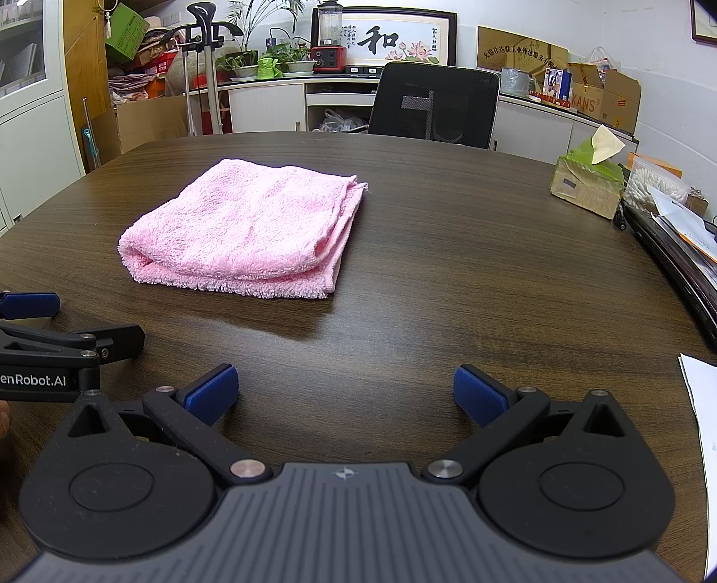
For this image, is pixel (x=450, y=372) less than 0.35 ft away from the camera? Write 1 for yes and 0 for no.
0
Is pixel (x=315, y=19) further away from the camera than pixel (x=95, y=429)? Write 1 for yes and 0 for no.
1
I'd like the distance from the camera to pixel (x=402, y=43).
4.9 ft
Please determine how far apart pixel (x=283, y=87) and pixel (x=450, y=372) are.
5.1 ft
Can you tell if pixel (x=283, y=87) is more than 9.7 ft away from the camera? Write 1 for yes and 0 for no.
0
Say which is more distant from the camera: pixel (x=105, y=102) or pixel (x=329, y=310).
Pixel (x=105, y=102)
